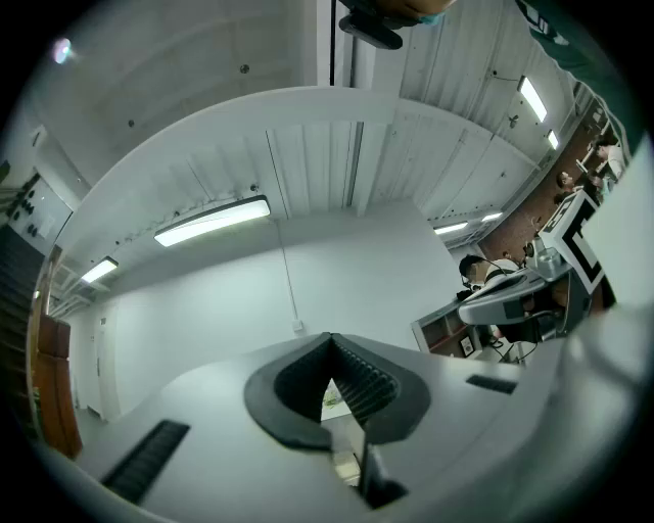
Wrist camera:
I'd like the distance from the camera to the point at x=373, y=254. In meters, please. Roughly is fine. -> 1.61 m
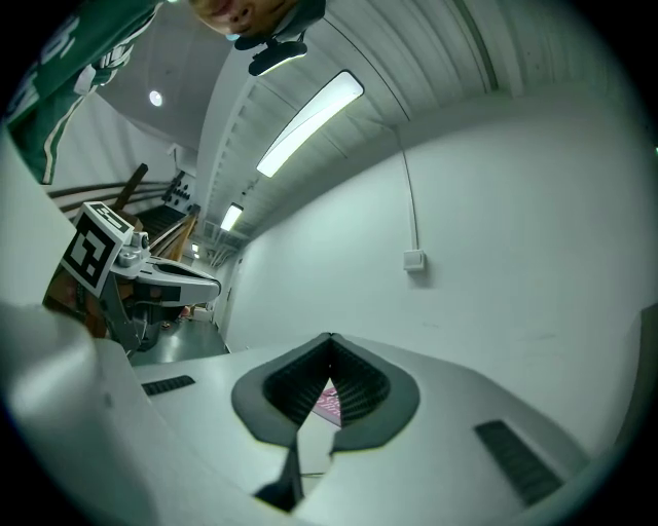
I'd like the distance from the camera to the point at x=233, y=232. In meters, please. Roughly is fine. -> 3.17 m
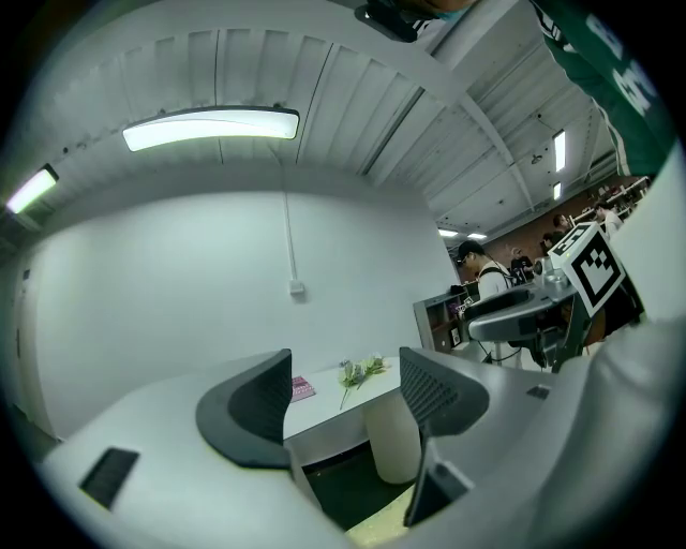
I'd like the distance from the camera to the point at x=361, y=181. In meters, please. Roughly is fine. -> 1.67 m
